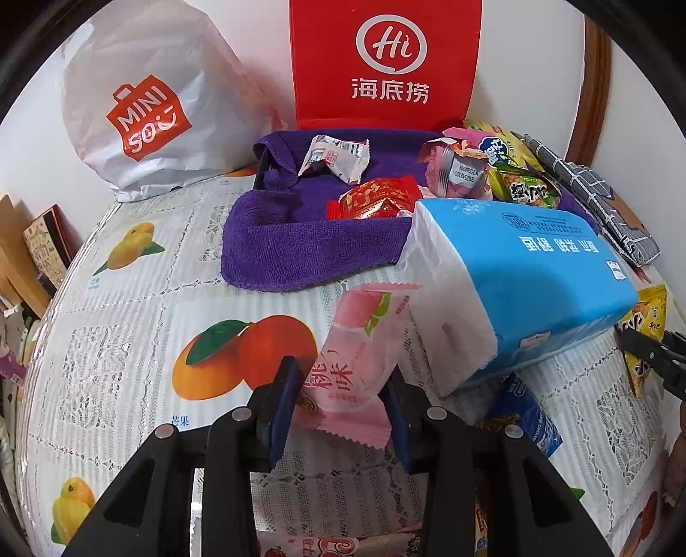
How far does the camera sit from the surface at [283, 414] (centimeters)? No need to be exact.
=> Looks like 8 cm.
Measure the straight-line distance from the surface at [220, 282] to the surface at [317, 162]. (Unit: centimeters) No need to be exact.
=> My estimate is 15 cm.
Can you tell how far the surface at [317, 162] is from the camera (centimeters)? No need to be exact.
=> It's about 23 cm away.
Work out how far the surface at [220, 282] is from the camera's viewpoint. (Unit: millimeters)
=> 160 mm or so.
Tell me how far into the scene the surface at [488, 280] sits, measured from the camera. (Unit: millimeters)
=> Close to 85 mm.
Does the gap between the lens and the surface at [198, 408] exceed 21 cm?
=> no
